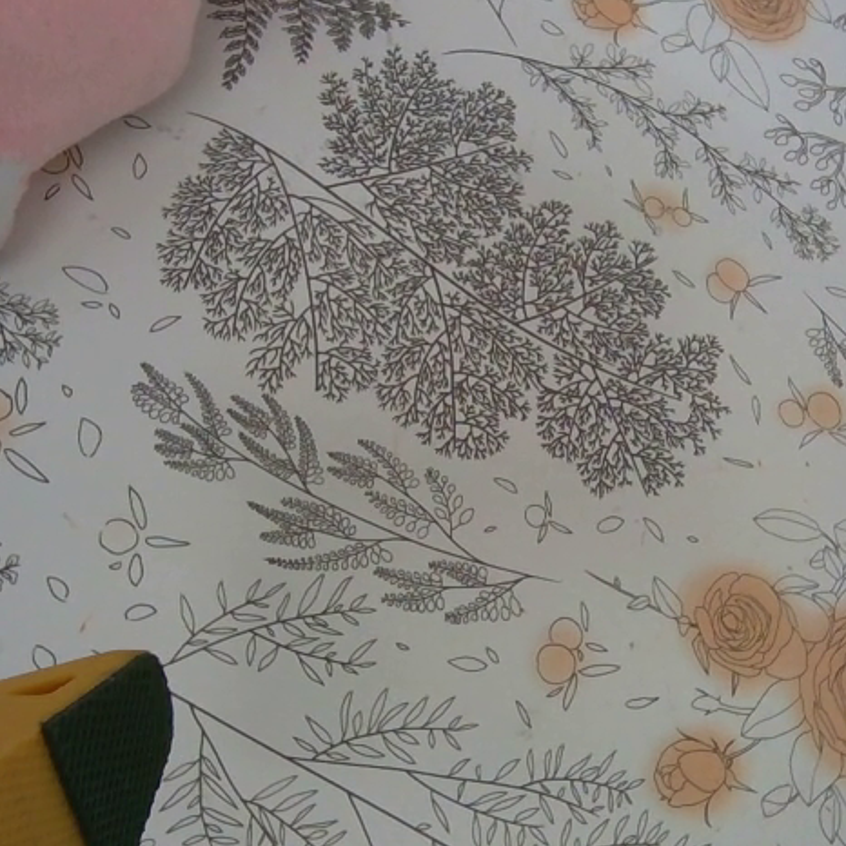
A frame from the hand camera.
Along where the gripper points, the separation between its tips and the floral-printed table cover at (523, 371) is 10.8 centimetres.
